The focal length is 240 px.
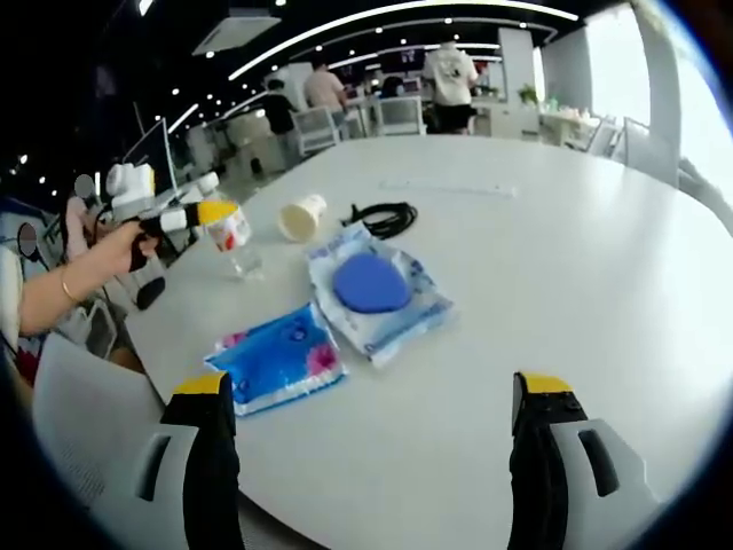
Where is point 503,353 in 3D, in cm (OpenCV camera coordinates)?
(12.2, 7.7, 19.2)

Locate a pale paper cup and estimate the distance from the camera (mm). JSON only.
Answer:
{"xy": [302, 217], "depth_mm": 380}

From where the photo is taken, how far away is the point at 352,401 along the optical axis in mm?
188

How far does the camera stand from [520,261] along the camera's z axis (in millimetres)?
273

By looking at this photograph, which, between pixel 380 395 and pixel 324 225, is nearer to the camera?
pixel 380 395

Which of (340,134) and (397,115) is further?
(340,134)

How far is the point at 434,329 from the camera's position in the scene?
0.755ft

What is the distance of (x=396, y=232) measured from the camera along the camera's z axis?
364mm

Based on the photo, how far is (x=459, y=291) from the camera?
0.26 meters

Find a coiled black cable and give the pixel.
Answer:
(384, 215)

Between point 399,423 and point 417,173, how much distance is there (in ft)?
1.77

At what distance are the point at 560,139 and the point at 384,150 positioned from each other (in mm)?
3166

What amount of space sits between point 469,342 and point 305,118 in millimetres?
2906

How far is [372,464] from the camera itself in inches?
5.61

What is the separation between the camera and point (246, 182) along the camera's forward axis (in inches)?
153.46

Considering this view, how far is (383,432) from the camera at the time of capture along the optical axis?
163mm

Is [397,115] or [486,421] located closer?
[486,421]

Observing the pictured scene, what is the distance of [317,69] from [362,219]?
310.1cm

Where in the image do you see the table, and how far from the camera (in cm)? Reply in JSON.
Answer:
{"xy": [538, 264], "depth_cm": 26.3}

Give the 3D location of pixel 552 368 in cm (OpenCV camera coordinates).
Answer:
(16.6, 9.0, 16.4)
